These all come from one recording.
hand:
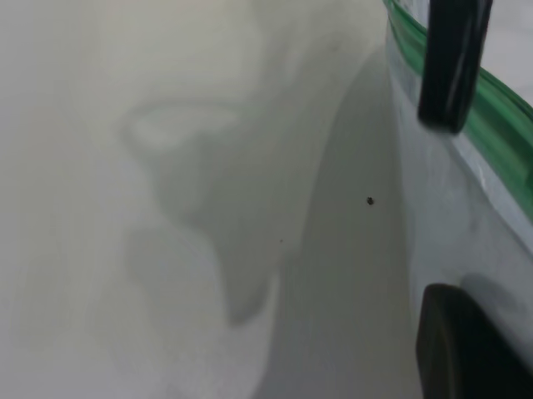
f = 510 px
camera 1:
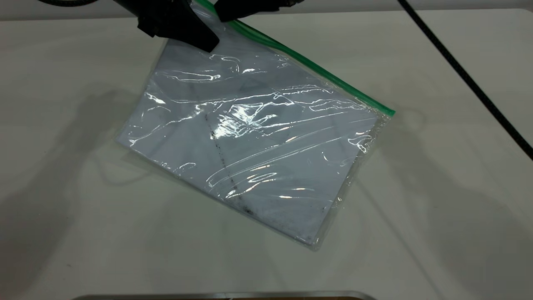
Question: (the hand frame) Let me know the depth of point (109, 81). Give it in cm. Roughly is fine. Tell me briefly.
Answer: Point (109, 81) sits 32 centimeters from the camera.

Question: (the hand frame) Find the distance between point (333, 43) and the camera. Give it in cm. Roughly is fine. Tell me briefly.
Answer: Point (333, 43) is at a depth of 36 centimeters.

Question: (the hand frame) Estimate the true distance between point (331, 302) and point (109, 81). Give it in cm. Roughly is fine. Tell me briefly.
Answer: distance from point (331, 302) to point (109, 81) is roughly 19 centimeters

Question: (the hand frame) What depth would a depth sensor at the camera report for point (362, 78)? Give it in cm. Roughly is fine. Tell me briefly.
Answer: The distance between the lens and point (362, 78) is 35 centimeters.

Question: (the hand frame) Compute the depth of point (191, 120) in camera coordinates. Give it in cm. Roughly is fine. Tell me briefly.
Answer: Seen from the camera, point (191, 120) lies at a depth of 32 centimeters.

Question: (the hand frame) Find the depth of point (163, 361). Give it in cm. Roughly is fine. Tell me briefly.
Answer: The distance between the lens and point (163, 361) is 25 centimeters.

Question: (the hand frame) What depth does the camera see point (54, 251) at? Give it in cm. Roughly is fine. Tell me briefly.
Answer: Seen from the camera, point (54, 251) lies at a depth of 27 centimeters.

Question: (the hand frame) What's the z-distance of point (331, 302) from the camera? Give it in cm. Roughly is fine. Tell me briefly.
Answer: The camera sees point (331, 302) at a depth of 28 centimeters.

